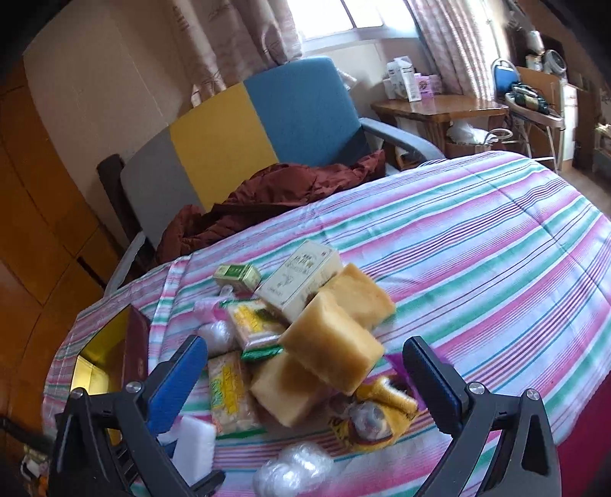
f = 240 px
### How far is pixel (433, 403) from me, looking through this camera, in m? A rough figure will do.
Around 0.07 m.

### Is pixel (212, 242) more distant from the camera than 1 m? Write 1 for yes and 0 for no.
0

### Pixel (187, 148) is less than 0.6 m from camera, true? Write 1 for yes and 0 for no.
0

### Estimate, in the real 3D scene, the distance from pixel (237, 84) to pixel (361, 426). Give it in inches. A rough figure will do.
Around 43 in.

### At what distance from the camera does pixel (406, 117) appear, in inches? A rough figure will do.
Around 29 in.

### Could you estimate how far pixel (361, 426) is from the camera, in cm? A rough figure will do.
Around 13 cm.

